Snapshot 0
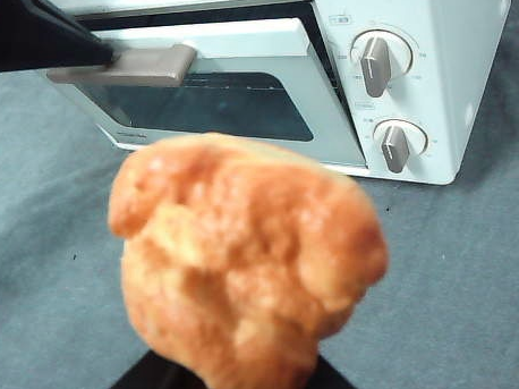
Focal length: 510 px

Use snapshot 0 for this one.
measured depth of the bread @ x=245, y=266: 8.1 centimetres
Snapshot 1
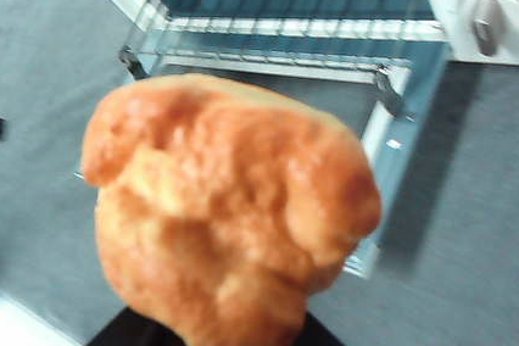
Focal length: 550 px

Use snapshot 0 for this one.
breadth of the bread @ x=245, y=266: 4.6 centimetres
